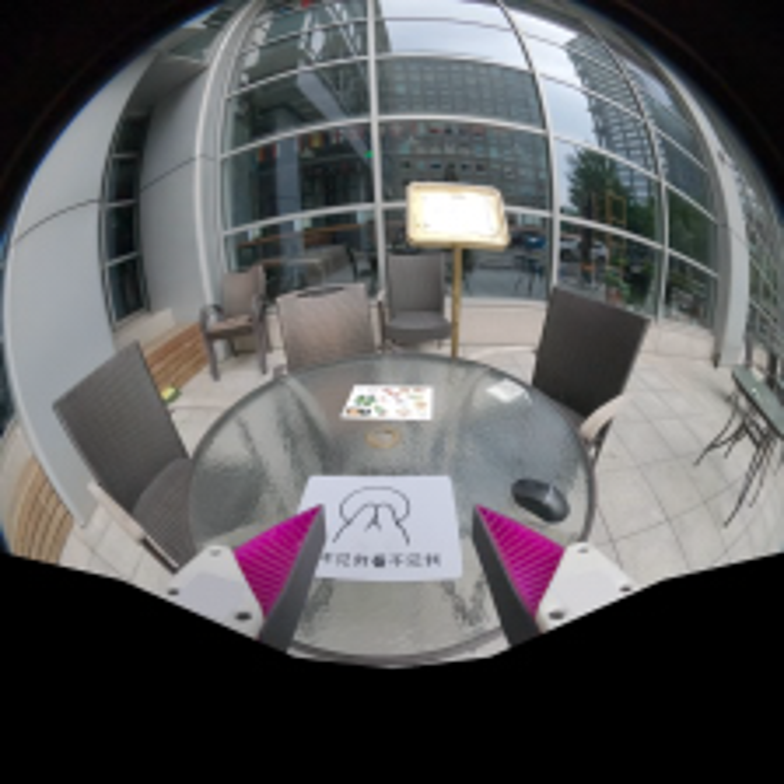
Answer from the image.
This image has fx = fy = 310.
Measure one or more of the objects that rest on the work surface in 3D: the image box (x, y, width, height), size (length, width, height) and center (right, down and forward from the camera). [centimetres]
1. black computer mouse: [511, 480, 59, 42]; [10.6, 4.4, 3.7]; [24.6, 18.0, 44.0] cm

